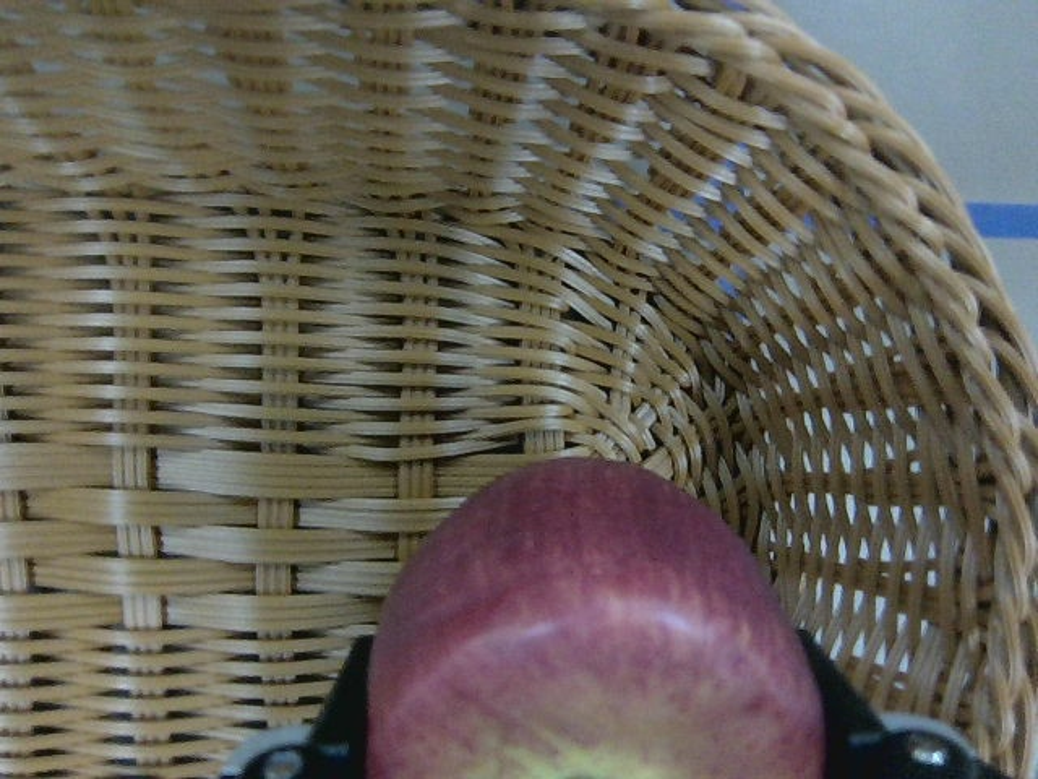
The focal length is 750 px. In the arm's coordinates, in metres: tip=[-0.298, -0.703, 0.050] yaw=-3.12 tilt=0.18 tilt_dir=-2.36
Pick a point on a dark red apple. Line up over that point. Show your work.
Dark red apple: pixel (581, 628)
Where the gripper would land: (577, 661)
Gap right in the image ≈ -0.009 m
Gap up in the image ≈ 0.022 m
Image right, in the arm's axes = (cos(yaw), sin(yaw)) = (cos(-3.12), sin(-3.12)) = (-1.000, -0.022)
Image up, in the arm's axes = (-sin(yaw), cos(yaw)) = (0.022, -1.000)
Move = gap right * image right + gap up * image up = -0.009 * (-1.000, -0.022) + 0.022 * (0.022, -1.000) = (0.009, -0.022) m
Goal = tip + move = (-0.298, -0.703) + (0.009, -0.022) = (-0.289, -0.725) m
Length of the move = sqrt(0.009^2 + (-0.022)^2) = 0.024 m
Lined up to begin with (within 0.02 m)? 0.024 >= 0.02, so no
